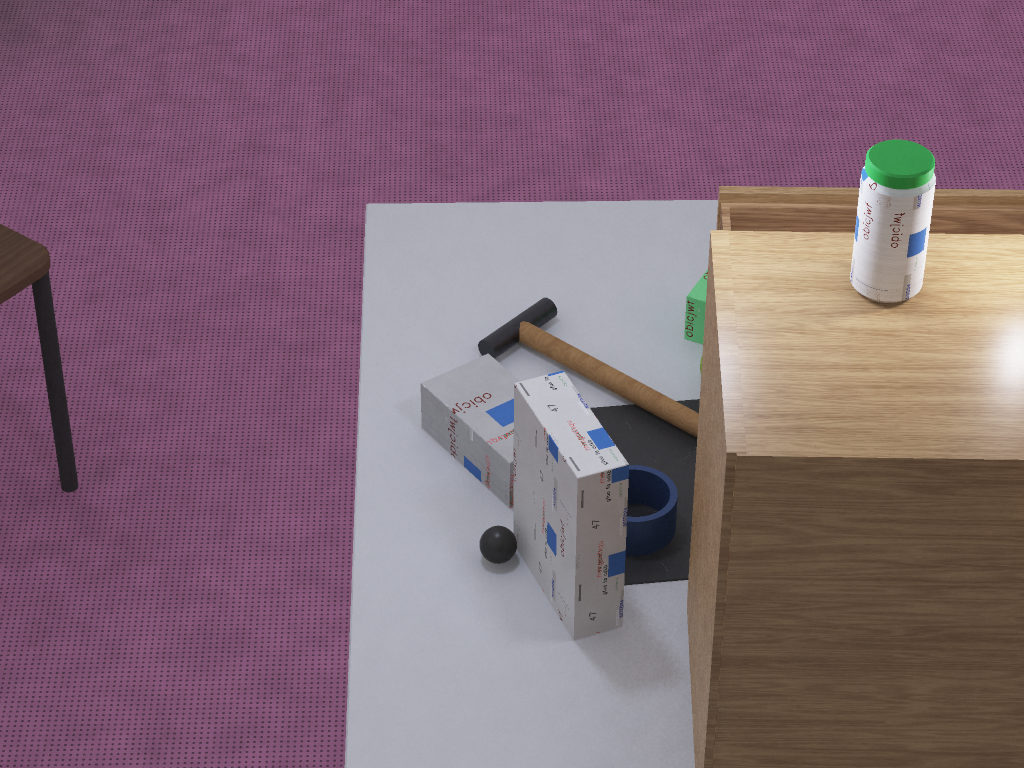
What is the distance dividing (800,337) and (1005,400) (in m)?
0.19

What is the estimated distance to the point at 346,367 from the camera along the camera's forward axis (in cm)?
431.7

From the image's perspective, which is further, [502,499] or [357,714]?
[502,499]

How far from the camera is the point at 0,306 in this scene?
4450 millimetres

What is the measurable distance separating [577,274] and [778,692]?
0.93 meters

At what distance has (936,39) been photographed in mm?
5167

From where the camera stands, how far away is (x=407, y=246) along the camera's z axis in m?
3.10

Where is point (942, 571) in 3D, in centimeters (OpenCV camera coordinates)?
(36.5, 15.9, 213.7)

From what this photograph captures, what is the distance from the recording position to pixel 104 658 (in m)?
3.77

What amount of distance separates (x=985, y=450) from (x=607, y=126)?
2903 millimetres

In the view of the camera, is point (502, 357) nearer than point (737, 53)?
Yes

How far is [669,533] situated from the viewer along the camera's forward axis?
2666 mm

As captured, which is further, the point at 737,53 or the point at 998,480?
the point at 737,53

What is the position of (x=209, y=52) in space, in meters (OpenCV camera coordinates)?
(-0.614, -0.673, 5.120)

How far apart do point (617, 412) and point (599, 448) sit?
38.7 centimetres

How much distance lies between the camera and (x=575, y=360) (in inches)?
113.59

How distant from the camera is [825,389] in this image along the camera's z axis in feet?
6.98
